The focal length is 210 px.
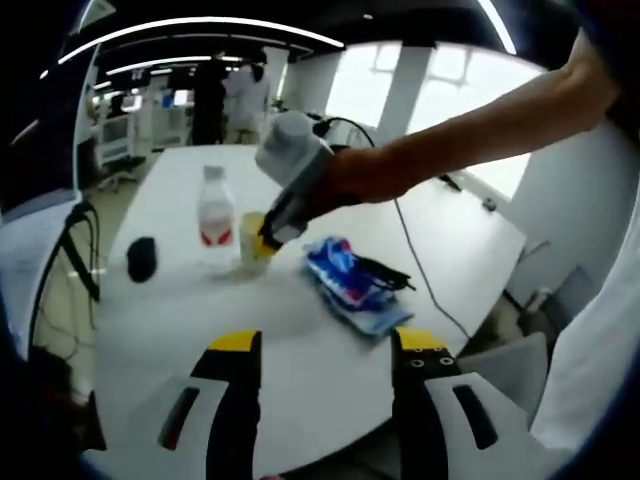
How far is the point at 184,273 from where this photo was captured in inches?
11.46

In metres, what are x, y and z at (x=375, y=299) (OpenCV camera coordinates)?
(0.079, 0.097, 0.332)

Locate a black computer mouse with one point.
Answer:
[140,257]

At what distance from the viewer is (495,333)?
1.351 meters

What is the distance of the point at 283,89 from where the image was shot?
17.277ft

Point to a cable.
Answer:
[420, 265]

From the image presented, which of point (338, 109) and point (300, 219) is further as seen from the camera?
point (338, 109)

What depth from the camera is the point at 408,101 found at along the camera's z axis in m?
2.558

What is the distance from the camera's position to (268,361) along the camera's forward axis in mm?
226

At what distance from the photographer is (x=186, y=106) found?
7.207 feet

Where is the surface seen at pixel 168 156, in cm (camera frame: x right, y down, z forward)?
(-70.4, -37.0, 69.4)

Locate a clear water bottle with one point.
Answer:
[213, 218]

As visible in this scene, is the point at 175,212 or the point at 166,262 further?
the point at 175,212

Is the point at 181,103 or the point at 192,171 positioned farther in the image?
the point at 181,103

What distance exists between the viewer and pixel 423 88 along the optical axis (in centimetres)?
228.9

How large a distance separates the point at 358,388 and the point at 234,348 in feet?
0.691

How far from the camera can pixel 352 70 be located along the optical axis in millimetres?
3358

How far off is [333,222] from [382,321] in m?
0.302

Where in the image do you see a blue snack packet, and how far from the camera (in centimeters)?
(348, 286), 34.0 centimeters

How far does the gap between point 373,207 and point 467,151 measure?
520 mm

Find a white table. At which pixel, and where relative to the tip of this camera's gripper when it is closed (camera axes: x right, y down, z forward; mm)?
(330, 371), offset (7, 118, 110)

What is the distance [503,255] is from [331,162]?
0.918 m
